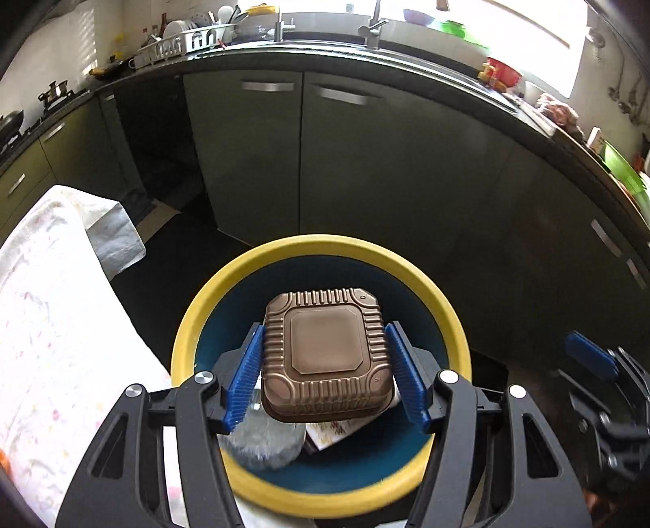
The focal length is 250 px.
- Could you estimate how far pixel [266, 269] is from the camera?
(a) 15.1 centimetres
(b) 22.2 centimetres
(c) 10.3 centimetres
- b
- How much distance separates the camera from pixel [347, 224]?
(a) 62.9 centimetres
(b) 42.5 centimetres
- a
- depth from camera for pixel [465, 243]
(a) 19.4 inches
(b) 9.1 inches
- a
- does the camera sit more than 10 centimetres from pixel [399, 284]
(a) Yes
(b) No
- a
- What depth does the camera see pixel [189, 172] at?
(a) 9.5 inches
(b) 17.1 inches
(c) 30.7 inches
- c
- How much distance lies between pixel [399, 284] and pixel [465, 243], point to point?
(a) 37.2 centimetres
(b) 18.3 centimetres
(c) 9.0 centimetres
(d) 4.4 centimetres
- a
